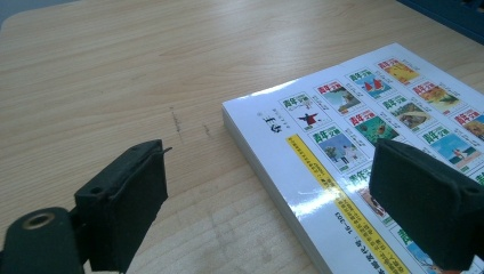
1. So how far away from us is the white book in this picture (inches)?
Roughly 6.5 inches from the viewpoint.
